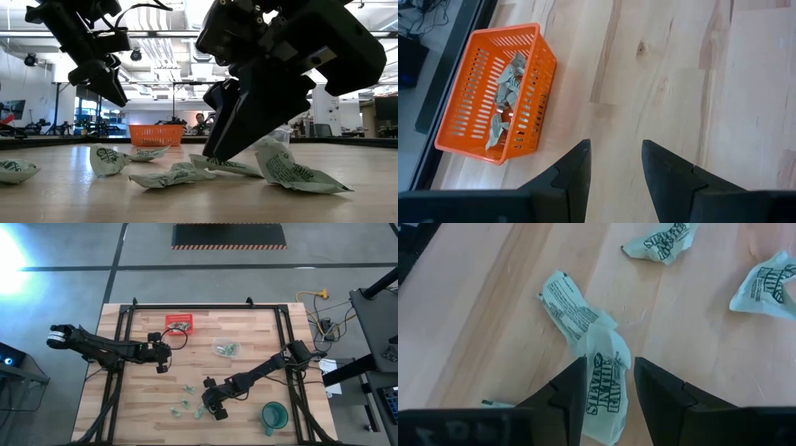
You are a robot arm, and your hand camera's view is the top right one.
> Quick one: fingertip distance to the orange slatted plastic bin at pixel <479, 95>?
Around 234mm to the orange slatted plastic bin at pixel <479, 95>.
